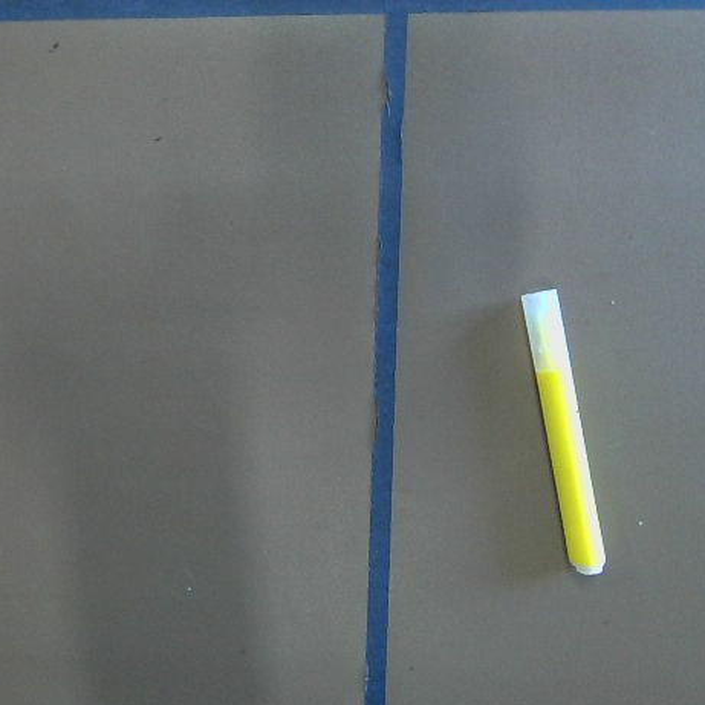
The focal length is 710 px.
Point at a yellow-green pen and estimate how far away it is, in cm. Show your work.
Pixel: (542, 309)
Edges: (539, 293), (590, 574)
Apparent size = √((590 - 539)² + (574 - 293)²) = 286 px
True size ≈ 13.3 cm
Depth = focal length · true size / apparent size = 710 · 13.3 / 286 = 33.0 cm
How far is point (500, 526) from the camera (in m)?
0.337
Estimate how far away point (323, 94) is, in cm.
32.6
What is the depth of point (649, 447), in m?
0.328
